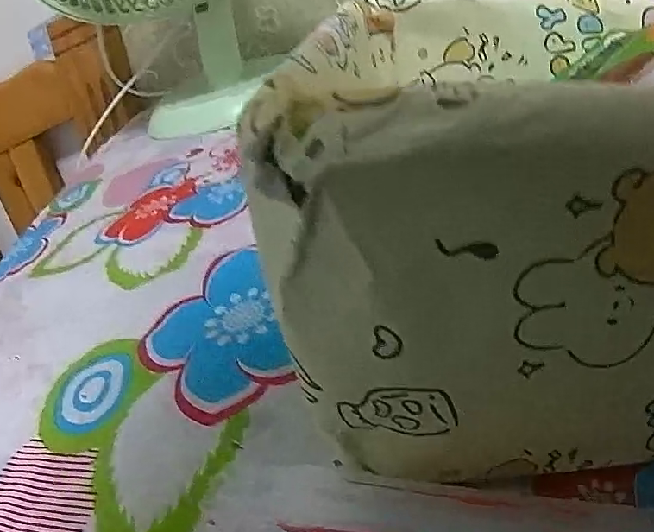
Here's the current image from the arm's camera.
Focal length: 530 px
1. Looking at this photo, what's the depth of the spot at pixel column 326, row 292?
8.2 cm.
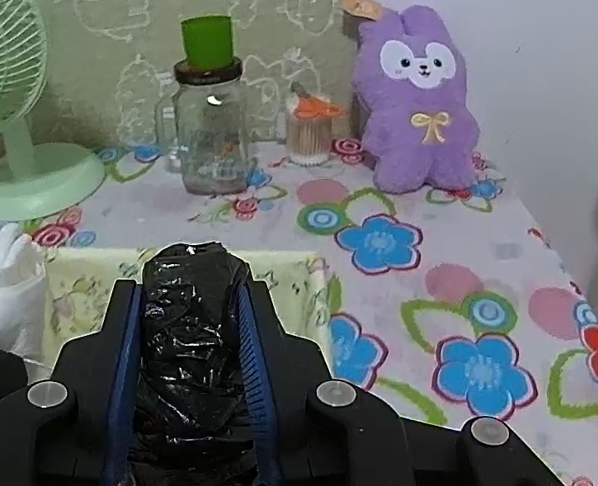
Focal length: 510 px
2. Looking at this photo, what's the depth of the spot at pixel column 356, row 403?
8.4 cm.
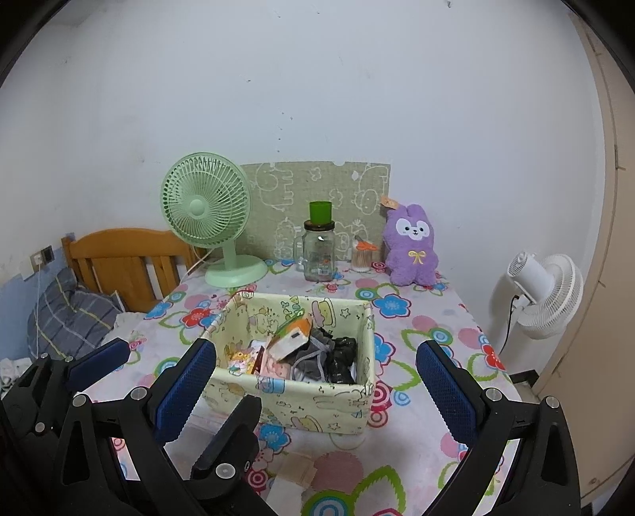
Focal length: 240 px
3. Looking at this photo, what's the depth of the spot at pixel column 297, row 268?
67.1 cm.
